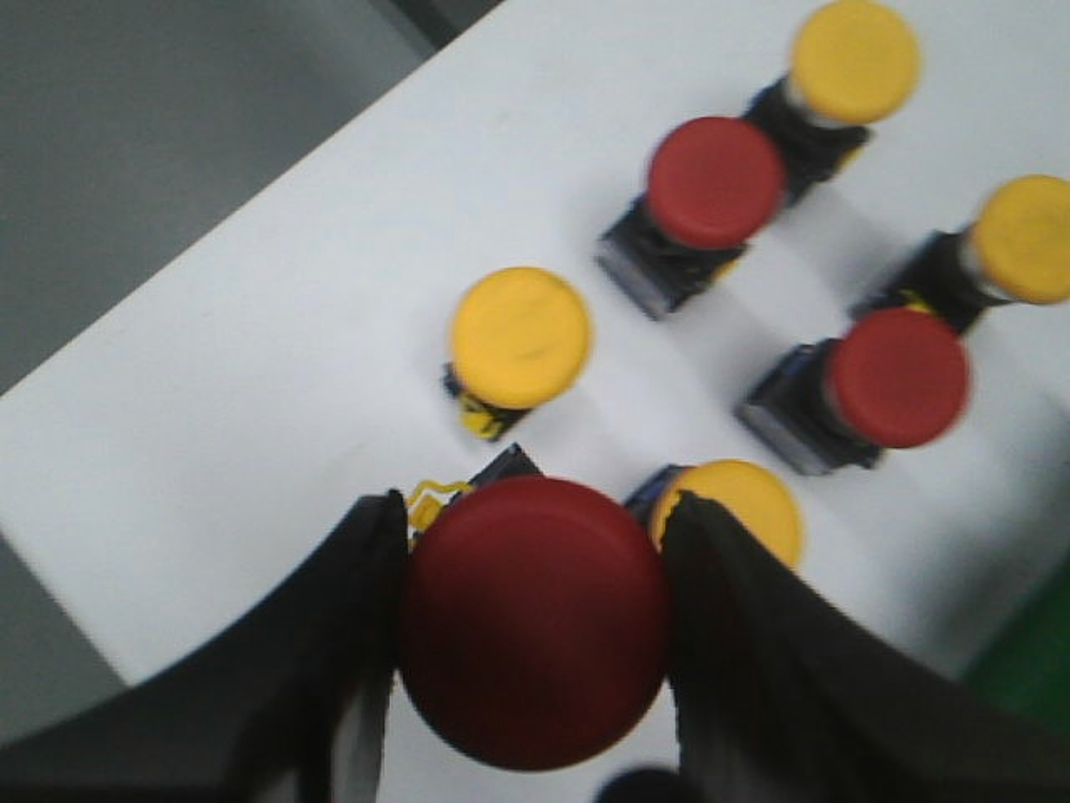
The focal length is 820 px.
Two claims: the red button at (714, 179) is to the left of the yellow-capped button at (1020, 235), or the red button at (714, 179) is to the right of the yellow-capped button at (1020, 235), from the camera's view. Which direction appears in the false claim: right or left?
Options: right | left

right

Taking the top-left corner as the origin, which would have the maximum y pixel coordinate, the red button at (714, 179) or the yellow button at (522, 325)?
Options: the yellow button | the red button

the yellow button

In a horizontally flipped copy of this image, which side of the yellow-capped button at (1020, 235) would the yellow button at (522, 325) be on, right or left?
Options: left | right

right

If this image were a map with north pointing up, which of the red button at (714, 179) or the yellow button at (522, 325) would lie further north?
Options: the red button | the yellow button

the red button

